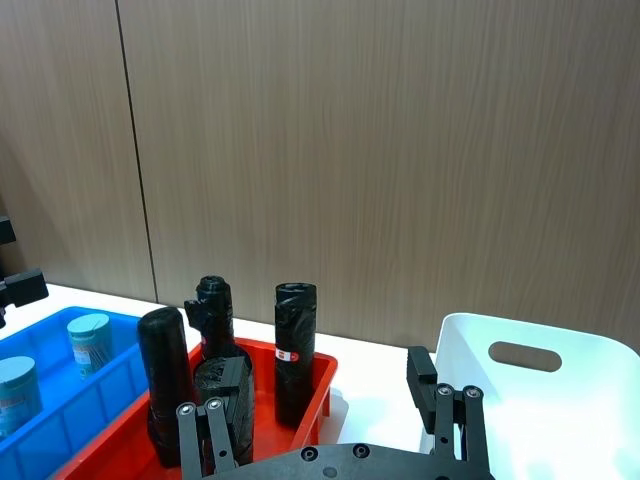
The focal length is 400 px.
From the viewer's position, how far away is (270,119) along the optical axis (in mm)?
575

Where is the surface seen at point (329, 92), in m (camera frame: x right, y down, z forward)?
(0.015, -0.203, 0.538)

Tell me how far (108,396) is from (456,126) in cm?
53.1

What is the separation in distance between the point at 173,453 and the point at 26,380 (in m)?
0.18

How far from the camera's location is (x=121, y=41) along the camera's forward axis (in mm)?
601

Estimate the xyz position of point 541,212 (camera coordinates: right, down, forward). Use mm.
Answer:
(286, -36, 502)

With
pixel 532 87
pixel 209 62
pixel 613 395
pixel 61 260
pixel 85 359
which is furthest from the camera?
pixel 61 260

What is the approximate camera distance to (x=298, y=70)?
542 mm

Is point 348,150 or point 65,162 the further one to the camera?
point 65,162

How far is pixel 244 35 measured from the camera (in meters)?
0.55

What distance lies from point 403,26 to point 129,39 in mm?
413

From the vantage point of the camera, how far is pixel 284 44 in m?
0.54

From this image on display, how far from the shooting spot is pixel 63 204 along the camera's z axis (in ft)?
2.42

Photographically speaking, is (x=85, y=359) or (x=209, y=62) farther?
(x=209, y=62)

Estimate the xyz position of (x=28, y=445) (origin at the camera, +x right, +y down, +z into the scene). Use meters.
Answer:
(-0.265, 0.188, 0.358)

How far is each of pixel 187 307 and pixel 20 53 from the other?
56.4 cm

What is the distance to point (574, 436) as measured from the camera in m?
0.44

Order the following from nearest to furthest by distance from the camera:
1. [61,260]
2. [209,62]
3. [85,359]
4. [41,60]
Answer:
1. [85,359]
2. [209,62]
3. [41,60]
4. [61,260]

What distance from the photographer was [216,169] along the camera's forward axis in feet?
2.05

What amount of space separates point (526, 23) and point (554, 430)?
1.545 feet

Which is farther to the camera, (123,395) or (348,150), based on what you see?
(348,150)

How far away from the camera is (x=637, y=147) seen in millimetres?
450

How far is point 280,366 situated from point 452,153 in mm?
343
